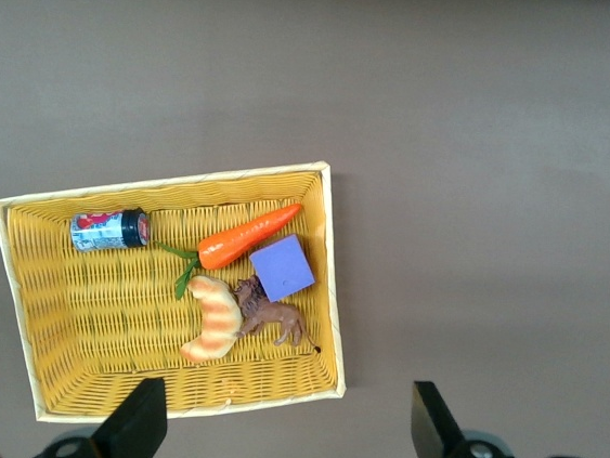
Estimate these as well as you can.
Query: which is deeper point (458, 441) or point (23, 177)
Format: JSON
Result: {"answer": "point (23, 177)"}
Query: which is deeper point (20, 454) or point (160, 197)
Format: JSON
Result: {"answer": "point (20, 454)"}
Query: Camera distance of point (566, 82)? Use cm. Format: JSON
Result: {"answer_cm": 54.2}
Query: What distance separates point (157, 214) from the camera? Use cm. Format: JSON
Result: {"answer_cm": 54.9}
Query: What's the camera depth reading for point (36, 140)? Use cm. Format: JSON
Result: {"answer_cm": 55.0}
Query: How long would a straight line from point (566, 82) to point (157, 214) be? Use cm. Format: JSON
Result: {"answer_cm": 56.5}
